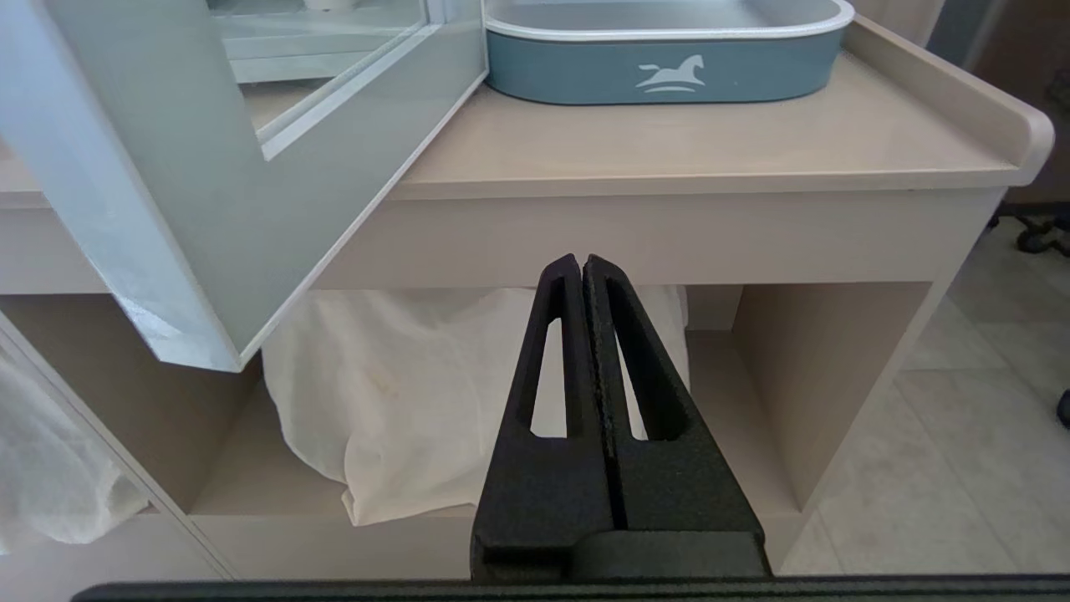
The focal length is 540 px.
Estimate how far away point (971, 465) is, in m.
1.184
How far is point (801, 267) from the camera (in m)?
0.427
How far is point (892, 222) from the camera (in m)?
0.396
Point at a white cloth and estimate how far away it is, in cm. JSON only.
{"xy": [388, 362], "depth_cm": 64.2}
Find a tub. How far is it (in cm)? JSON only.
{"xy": [581, 51], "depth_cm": 43.7}
